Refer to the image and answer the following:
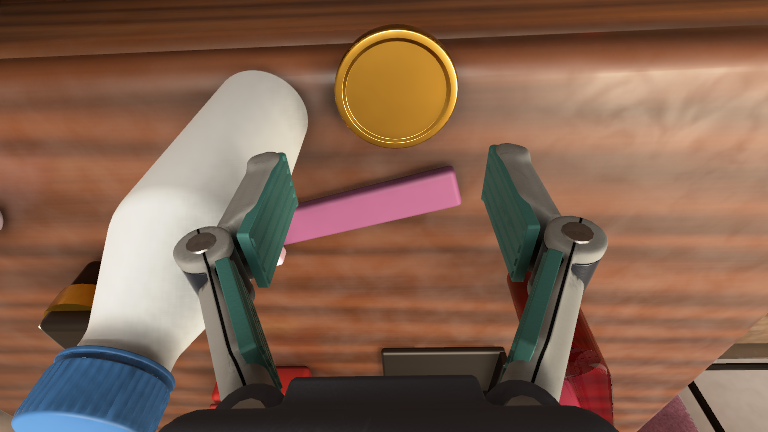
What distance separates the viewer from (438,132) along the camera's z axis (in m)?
0.26

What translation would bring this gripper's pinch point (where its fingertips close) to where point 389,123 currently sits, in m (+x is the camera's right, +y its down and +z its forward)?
(0.002, -0.050, 0.106)

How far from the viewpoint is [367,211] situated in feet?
0.97

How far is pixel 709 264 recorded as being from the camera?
0.35 metres

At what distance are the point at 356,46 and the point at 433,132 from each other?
7.2 cm

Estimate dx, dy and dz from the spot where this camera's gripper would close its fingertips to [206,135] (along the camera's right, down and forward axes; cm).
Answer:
(-8.2, -2.6, 3.3)

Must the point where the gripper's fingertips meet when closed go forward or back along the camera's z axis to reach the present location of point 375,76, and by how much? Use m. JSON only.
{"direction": "forward", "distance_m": 0.086}

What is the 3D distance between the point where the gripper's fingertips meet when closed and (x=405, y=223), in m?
0.18

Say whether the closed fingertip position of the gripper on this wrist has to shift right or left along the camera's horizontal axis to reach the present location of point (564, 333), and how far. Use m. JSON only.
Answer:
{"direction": "right", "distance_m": 0.039}

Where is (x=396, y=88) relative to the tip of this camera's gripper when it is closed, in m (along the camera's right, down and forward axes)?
(0.006, -0.068, 0.091)

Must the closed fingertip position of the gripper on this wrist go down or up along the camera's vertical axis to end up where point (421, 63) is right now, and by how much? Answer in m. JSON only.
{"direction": "up", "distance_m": 0.079}

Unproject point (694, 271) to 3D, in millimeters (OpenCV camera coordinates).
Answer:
(298, 53, 356)

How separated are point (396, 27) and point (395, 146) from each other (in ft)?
0.24

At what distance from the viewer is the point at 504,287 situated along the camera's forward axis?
1.231ft

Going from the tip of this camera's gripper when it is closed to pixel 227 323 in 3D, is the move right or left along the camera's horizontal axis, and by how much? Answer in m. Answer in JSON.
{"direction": "left", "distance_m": 0.036}

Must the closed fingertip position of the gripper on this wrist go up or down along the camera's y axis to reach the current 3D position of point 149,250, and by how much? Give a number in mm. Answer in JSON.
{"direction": "down", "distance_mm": 22}

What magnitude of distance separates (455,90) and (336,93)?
73 mm

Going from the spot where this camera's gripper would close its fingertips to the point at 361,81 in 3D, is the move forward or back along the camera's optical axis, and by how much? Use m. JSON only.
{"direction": "forward", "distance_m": 0.088}

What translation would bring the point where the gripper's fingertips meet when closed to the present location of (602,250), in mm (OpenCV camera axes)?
(53, 19, -44)

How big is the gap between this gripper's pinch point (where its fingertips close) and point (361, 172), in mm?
151
